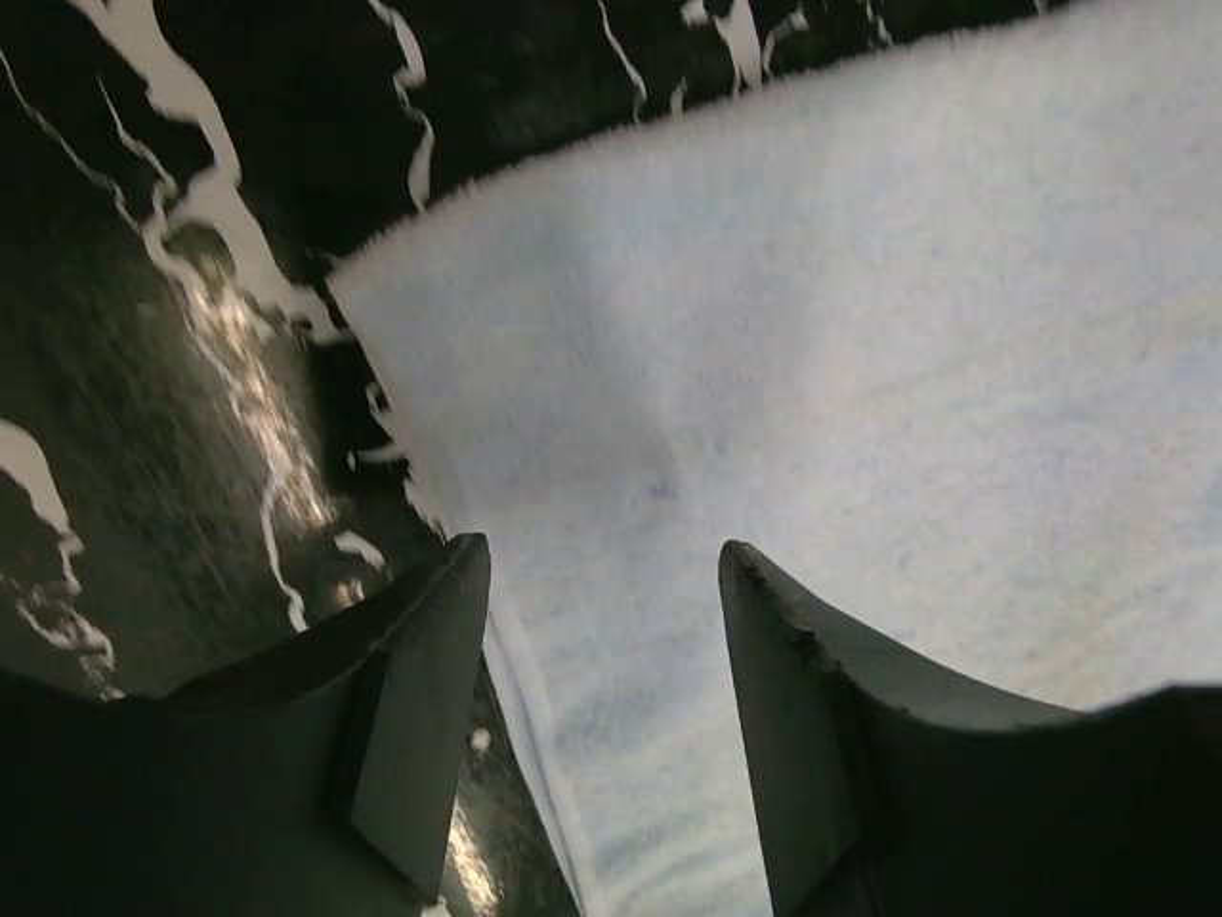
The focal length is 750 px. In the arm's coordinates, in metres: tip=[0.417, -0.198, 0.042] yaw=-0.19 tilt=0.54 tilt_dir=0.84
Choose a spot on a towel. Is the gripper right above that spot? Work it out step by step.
Towel: at (871, 319)
Spot straight below the gripper: (569, 499)
Error right in the picture ≈ 0.074 m
Error up in the picture ≈ 0.040 m
Picture right, in the arm's axes = (cos(yaw), sin(yaw)) = (cos(-0.19), sin(-0.19)) = (0.982, -0.189)
Picture up, in the arm's axes = (-sin(yaw), cos(yaw)) = (0.189, 0.982)
Move = error right × picture right + error up × picture up = 0.074 × (0.982, -0.189) + 0.040 × (0.189, 0.982) = (0.080, 0.025) m
New position = tip + move = (0.417, -0.198) + (0.080, 0.025) = (0.497, -0.173) m
Distance to move = √(0.080² + 0.025²) = 0.084 m
Lined up (within 0.02 m)? 0.084 ≥ 0.02, so no
